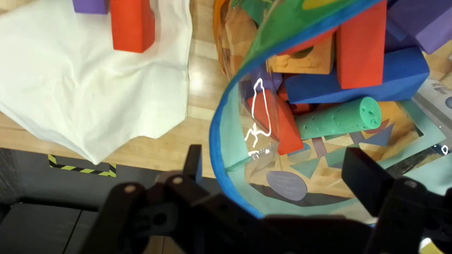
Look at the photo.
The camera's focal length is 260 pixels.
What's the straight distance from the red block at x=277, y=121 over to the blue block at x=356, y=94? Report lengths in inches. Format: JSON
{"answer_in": 3.9}

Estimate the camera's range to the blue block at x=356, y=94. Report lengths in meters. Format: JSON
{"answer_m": 0.304}

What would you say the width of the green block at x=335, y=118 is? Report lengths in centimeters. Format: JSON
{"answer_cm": 3.7}

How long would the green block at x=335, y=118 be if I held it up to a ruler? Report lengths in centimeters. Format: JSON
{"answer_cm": 10.7}

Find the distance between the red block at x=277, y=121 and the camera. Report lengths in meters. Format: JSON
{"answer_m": 0.346}

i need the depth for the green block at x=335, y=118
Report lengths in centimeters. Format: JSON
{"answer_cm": 32.0}

